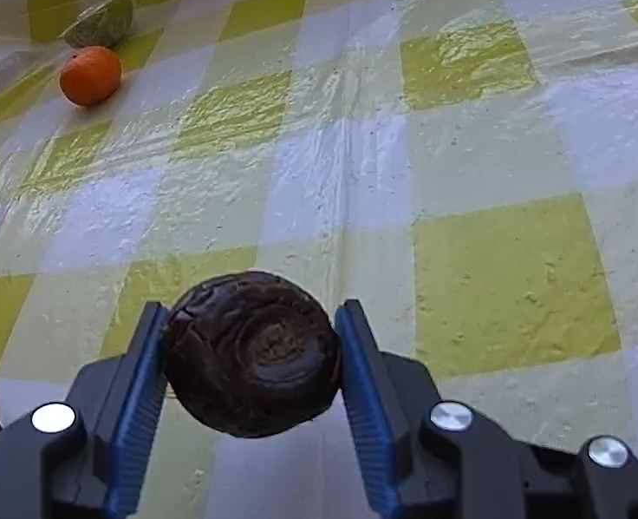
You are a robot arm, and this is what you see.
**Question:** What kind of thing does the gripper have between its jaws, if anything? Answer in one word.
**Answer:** Fruit

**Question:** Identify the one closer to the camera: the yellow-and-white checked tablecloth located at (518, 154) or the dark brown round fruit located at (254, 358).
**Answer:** The dark brown round fruit.

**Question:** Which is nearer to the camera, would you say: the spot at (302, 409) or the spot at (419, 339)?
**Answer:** The spot at (302, 409).

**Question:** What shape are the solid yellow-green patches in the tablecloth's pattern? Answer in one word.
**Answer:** Squares

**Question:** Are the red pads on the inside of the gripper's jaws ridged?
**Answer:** The pads on the gripper's jaws are blue, not red, and they do have ridges.

